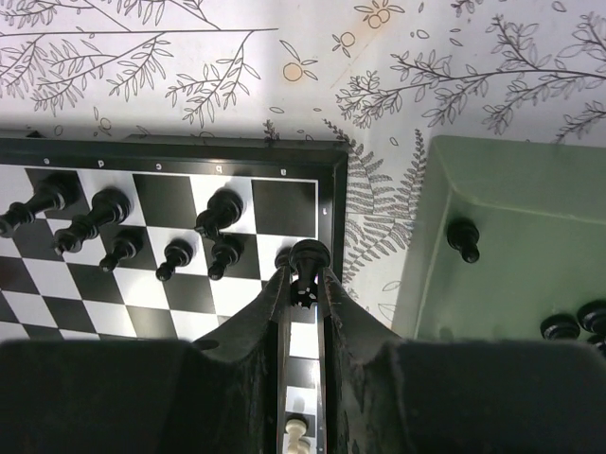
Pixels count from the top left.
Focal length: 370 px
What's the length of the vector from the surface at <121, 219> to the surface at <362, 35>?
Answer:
15.0 cm
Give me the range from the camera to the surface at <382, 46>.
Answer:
15.6 cm
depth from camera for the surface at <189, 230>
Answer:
20.1 cm
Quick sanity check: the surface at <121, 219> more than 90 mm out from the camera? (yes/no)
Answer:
Yes
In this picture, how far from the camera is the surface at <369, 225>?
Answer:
20.2 cm
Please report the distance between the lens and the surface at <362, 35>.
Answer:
15.5 cm
